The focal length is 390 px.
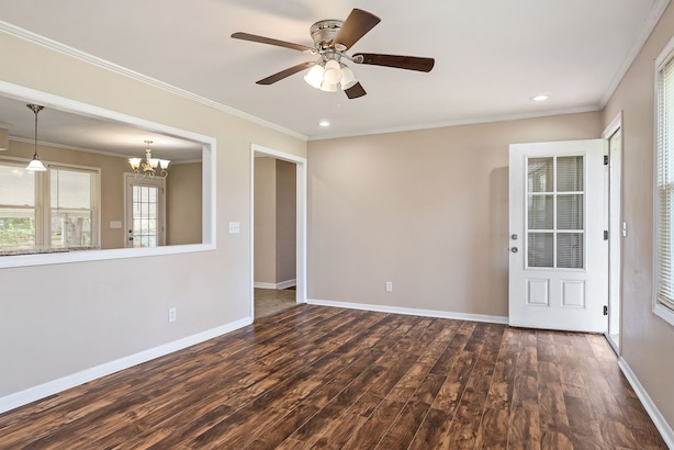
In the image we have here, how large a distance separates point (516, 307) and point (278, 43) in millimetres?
3768

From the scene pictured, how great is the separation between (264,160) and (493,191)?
4049mm

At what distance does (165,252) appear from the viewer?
363 centimetres

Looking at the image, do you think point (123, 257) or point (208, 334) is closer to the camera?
point (123, 257)

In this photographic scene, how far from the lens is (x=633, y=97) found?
296cm

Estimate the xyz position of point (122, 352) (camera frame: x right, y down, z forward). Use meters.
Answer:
(-1.79, 1.07, 3.24)

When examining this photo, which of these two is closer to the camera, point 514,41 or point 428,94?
point 514,41

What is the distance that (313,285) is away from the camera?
579 cm

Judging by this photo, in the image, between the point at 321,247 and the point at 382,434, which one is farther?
the point at 321,247

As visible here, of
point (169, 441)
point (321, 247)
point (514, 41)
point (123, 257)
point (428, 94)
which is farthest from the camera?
point (321, 247)

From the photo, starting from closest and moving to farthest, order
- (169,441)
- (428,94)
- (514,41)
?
1. (169,441)
2. (514,41)
3. (428,94)

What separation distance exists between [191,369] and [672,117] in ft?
12.2

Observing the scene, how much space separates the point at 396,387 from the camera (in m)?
2.85

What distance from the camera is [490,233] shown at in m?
4.73

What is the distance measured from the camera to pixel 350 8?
7.58 feet

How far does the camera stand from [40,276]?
2.70 meters

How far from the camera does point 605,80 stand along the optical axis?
3501mm

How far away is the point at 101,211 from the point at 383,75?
5.80 meters

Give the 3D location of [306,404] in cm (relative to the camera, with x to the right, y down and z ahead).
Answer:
(-20, 120, 259)

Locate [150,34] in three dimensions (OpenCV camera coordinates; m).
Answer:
(-1.25, -1.28, 2.62)

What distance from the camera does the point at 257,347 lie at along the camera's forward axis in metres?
3.77

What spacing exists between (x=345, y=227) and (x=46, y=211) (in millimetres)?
4640

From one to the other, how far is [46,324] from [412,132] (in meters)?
4.33
